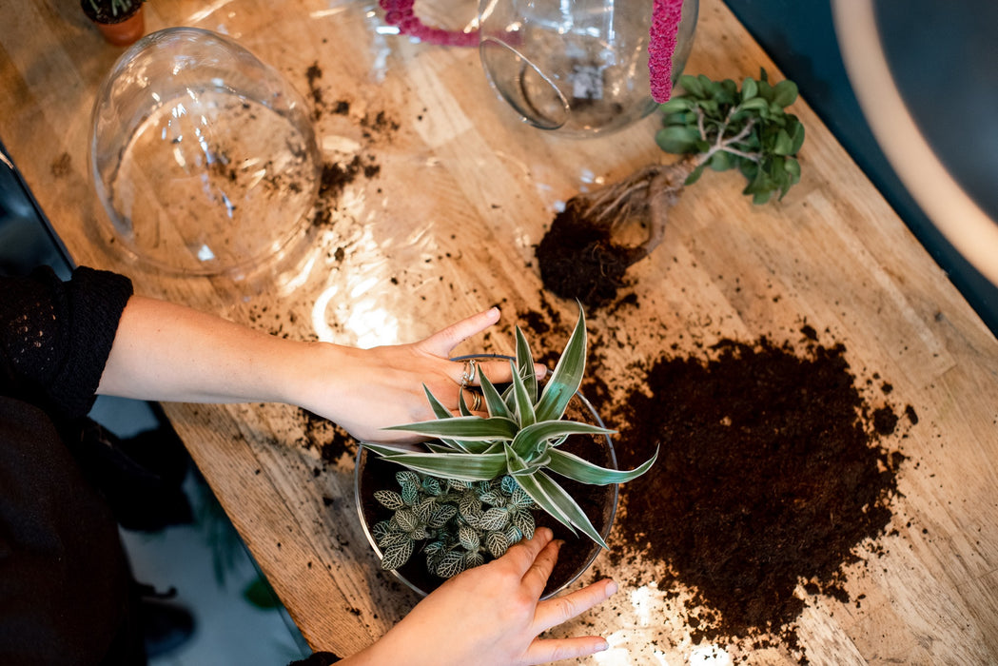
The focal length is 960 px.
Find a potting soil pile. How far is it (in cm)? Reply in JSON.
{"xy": [755, 479], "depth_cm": 71.1}
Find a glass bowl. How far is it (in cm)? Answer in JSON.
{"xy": [202, 155], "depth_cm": 78.7}
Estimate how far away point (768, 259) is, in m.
0.760
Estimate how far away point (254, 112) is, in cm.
79.7
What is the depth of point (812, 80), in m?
0.778
